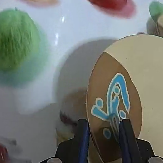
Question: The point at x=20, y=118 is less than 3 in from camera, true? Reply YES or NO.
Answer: NO

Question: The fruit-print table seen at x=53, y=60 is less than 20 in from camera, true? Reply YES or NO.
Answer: YES

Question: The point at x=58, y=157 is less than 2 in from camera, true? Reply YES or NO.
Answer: NO

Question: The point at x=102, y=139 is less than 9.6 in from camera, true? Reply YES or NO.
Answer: YES

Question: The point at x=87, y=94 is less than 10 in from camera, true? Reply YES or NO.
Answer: YES

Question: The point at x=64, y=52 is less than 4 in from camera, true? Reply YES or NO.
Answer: NO

